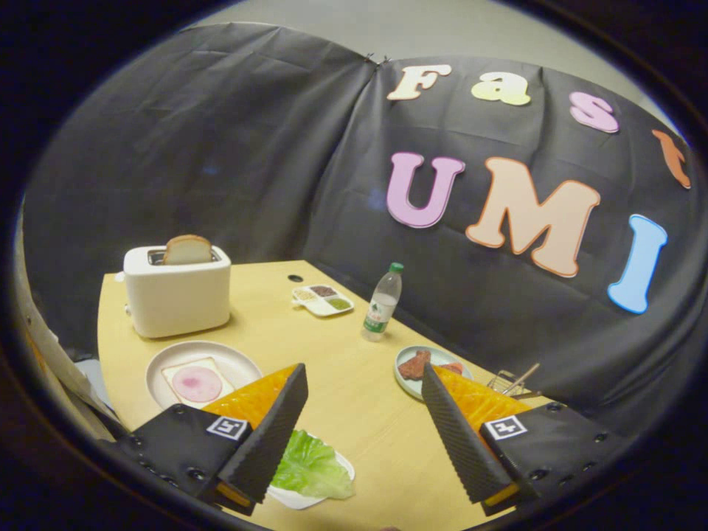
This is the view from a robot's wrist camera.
<question>Check which of point (511, 238) and the white plate at (239, 363) is farther from the camera.</question>
<answer>Point (511, 238) lies farther out.</answer>
<question>Check which of point (343, 425) and the pale wooden table at (353, 398) is farther from the camera.</question>
<answer>The pale wooden table at (353, 398) lies farther out.</answer>
<question>Check which of the divided condiment dish at (322, 299) and point (308, 410) is farther from the camera.</question>
<answer>The divided condiment dish at (322, 299) lies farther out.</answer>
